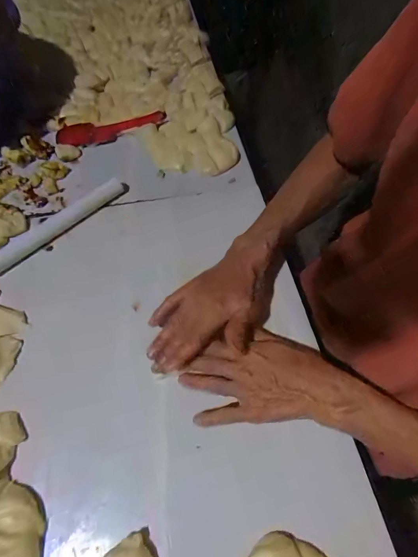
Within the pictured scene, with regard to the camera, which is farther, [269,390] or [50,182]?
[50,182]

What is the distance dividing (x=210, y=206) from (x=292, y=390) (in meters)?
0.417

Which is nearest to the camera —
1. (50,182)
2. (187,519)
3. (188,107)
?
(187,519)

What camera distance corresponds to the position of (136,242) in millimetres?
632

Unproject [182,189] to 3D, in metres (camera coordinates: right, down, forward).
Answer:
(-0.048, -0.161, 0.559)

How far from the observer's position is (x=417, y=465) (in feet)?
0.878

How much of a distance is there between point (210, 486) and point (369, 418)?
8.83 inches

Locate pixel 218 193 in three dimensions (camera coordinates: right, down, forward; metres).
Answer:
(0.017, -0.164, 0.599)

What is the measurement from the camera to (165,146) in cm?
56.0

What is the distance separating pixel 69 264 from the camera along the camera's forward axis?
617 mm

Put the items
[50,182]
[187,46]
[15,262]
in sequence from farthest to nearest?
[187,46], [50,182], [15,262]

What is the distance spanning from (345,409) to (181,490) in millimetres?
235

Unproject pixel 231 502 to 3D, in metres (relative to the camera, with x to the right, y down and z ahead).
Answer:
(0.027, 0.266, 0.365)

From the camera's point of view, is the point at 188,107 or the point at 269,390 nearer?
the point at 269,390

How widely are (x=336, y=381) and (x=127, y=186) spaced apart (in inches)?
16.65

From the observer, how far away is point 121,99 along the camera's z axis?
0.620 meters

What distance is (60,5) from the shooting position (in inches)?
33.31

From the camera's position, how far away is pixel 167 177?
21.27 inches

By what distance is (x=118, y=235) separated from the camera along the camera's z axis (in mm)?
608

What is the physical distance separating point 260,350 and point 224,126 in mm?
506

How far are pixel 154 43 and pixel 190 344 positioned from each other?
2.596 feet

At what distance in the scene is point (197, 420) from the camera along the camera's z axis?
0.324 metres

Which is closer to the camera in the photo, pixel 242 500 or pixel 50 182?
pixel 242 500
